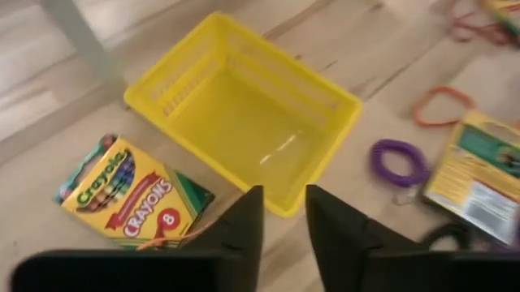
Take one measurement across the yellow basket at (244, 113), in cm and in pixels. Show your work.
Actual size ≈ 15.5 cm
Opposite edges: (164, 55), (327, 163)
Size in pixels = √((327 − 164)² + (163 − 55)²) = 196 px
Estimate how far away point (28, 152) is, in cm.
22.8
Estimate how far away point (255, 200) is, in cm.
8.7
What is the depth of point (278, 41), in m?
0.295
